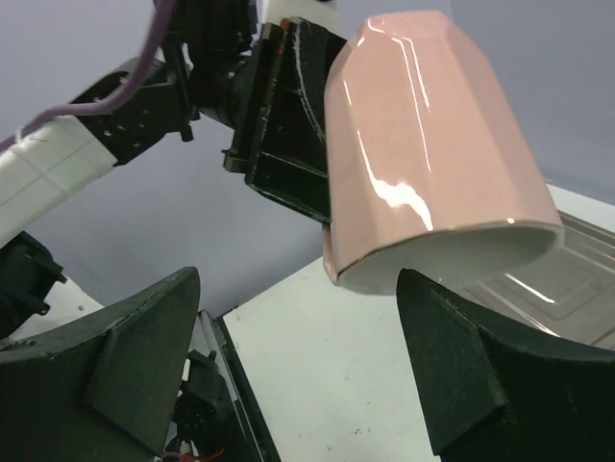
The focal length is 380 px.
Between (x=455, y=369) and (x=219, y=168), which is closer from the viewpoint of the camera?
(x=455, y=369)

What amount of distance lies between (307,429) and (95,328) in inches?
20.40

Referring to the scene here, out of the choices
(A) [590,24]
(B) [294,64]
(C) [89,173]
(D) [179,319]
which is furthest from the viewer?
(A) [590,24]

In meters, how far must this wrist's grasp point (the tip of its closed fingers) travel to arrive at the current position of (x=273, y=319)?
0.59

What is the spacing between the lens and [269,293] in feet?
2.57

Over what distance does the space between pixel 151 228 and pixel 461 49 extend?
64.6 cm

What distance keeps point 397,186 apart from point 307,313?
0.60 m

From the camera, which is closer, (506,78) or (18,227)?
(18,227)

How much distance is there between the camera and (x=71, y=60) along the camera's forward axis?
0.54 m

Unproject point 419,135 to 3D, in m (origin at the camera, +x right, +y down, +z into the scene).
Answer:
(0.039, -0.033, 0.132)

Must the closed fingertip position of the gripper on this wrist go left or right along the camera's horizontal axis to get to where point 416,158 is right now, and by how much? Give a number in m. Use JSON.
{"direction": "right", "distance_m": 0.040}

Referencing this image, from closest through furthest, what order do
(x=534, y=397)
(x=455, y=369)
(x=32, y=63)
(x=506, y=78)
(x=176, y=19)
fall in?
(x=534, y=397), (x=455, y=369), (x=176, y=19), (x=32, y=63), (x=506, y=78)

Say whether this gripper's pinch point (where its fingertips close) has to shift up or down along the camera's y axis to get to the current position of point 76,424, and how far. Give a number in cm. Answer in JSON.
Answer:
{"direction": "down", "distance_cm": 1.7}

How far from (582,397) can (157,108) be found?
0.940ft

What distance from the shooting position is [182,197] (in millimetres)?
689

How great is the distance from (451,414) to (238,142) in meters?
0.18

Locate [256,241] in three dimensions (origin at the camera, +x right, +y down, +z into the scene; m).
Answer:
(-0.110, 0.023, 0.793)

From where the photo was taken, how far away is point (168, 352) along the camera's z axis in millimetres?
113

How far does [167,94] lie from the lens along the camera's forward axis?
0.876ft

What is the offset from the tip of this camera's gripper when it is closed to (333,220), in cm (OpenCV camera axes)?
(1.4, -2.3, 1.0)

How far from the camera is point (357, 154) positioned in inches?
5.69

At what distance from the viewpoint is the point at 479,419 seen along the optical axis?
0.08 meters

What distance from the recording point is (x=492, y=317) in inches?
3.69

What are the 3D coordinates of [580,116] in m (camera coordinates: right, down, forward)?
(0.471, -0.196, 0.648)

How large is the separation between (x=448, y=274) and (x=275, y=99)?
0.432 feet

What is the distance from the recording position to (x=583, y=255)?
0.60 meters

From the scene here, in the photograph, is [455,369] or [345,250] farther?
[345,250]
